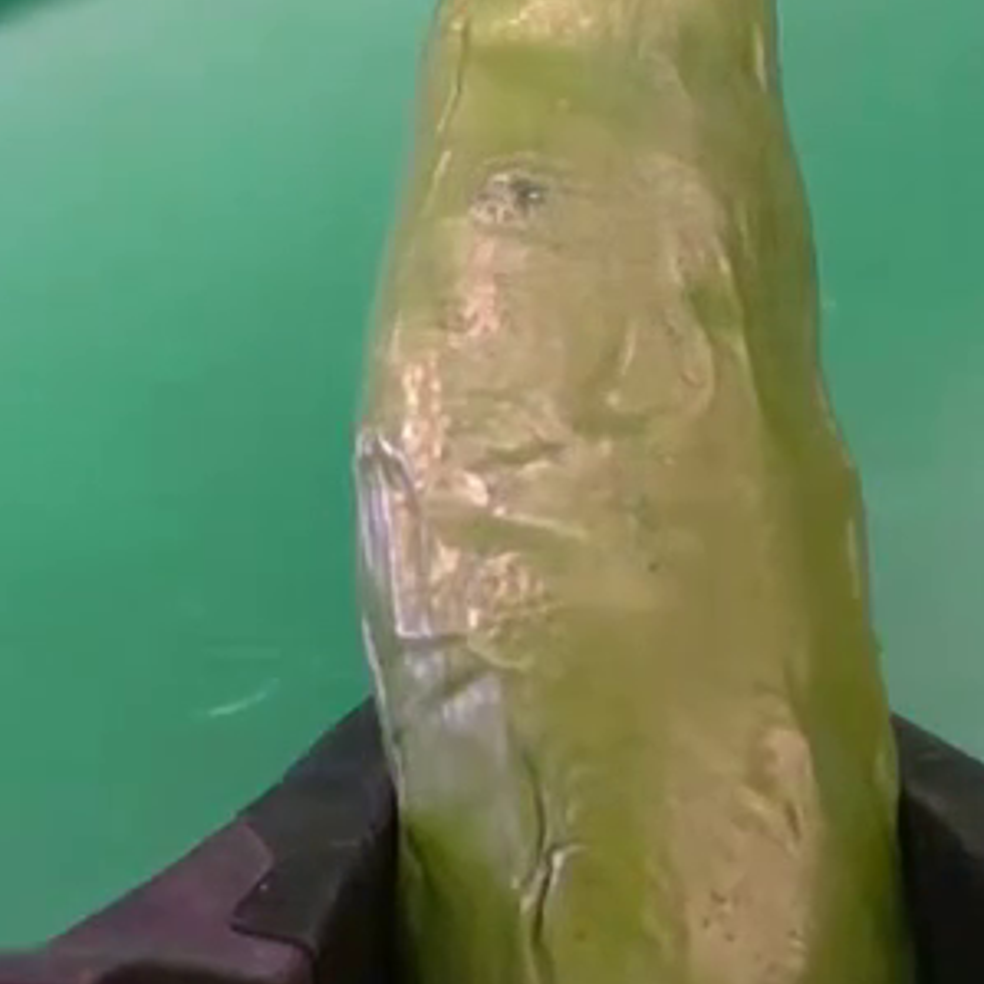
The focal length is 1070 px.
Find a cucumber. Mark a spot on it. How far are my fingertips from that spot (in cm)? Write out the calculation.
Where the fingertips would meet: pixel (628, 730), depth ≈ 11.0 cm
Cucumber: pixel (620, 577), depth ≈ 7.6 cm
Ahead = object depth - fingertip depth = 7.6 - 11.0 = -3.4 cm
Right of the fingertips ≈ -0.4 cm
Down from the fingertips ≈ -1.7 cm
Straight-line distance = √(ahead² + right² + down²) = √((-3.4)² + (-0.4)² + (-1.7)²) = 3.8 cm
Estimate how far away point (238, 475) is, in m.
0.20
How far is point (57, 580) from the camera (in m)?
0.19
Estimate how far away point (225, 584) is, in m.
0.19
